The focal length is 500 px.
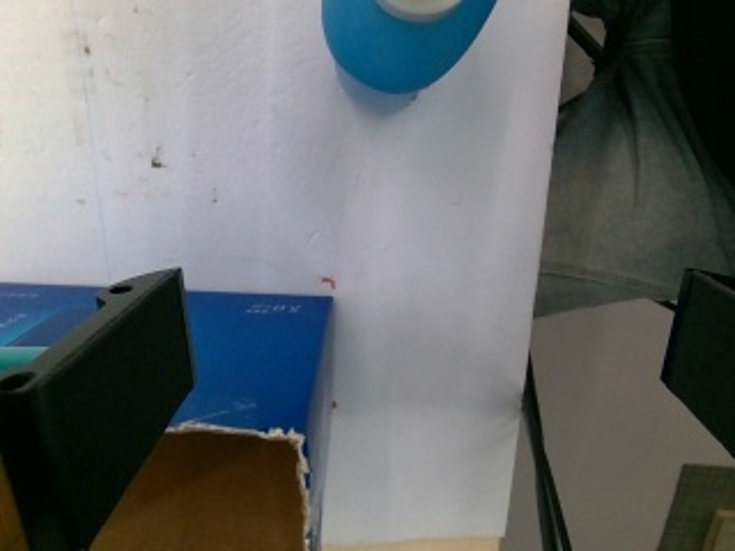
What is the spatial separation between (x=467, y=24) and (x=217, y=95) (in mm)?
210

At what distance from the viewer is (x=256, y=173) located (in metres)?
0.331

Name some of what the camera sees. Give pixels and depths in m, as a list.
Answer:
- bottle [409,40]: 0.148 m
- box [242,345]: 0.269 m

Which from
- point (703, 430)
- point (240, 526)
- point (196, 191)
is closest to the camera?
point (240, 526)

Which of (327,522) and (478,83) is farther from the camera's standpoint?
(327,522)

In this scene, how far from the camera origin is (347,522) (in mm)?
408

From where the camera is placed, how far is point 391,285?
1.156ft

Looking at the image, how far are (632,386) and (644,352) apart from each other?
8.7 centimetres

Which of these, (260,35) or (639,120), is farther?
(639,120)

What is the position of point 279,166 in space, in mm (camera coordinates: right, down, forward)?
(-58, -72, 329)

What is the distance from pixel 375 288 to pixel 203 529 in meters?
0.180

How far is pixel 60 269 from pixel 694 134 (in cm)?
49.9

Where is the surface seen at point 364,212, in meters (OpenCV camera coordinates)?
(-0.002, -0.043, 0.338)

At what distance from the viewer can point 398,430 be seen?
38.5 centimetres

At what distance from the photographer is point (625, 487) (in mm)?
1198

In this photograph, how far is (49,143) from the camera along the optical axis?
1.068ft

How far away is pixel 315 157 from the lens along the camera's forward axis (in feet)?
1.074

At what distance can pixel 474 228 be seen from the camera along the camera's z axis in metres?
0.340
